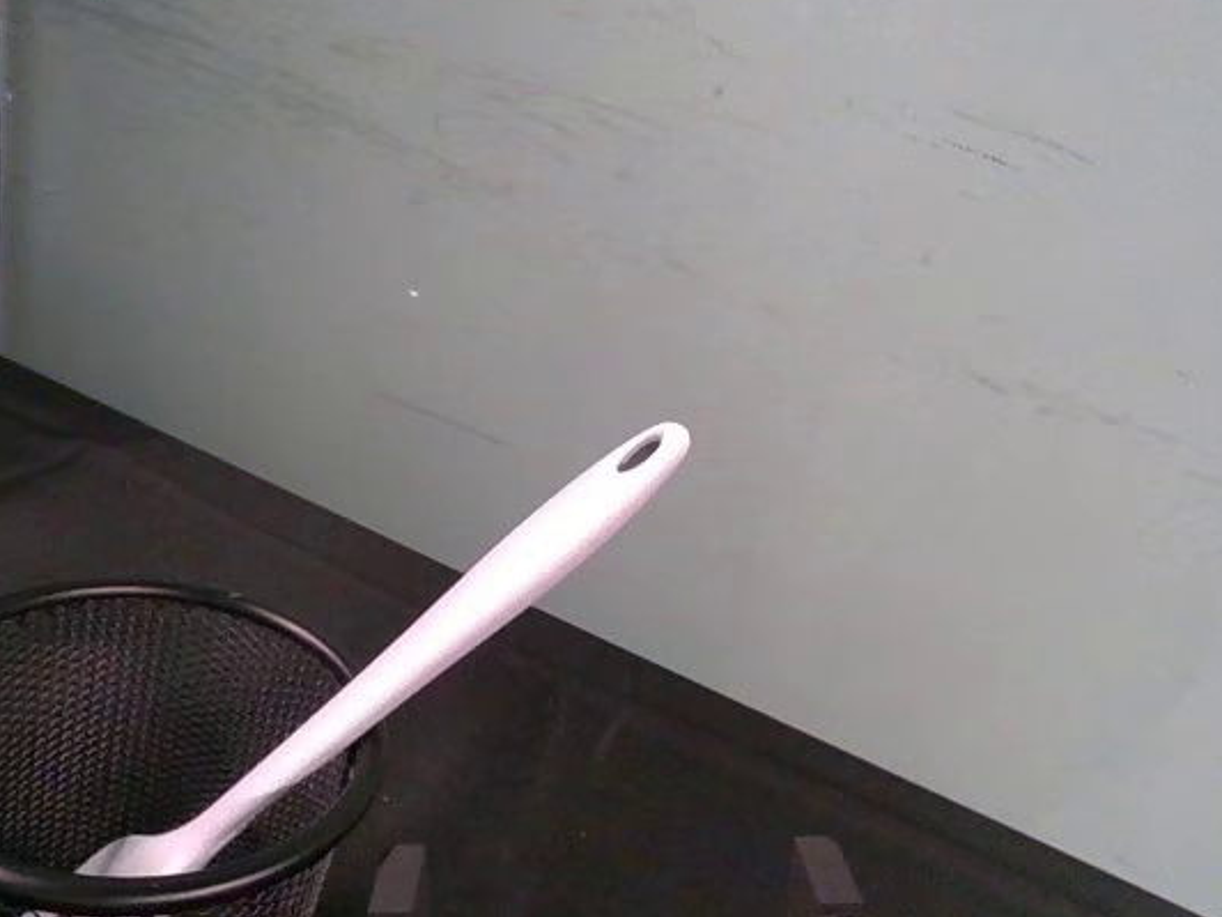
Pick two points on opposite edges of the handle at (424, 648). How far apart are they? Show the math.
Actual size ~ 13.0 cm
Edge pixels: (187, 847), (686, 430)
Size in pixels = sqrt((686 - 187)**2 + (847 - 430)**2) = 650 px
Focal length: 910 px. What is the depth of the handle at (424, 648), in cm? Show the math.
Distance from the camera = focal length * actual size / size in pixels = 910 * 13.0 / 650 = 18.2 cm
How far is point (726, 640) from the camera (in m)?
0.767
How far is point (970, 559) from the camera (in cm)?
68.1
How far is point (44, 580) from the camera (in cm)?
35.3
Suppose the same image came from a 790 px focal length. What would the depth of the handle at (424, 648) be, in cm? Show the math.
Distance from the camera = focal length * actual size / size in pixels = 790 * 13.0 / 650 = 15.8 cm
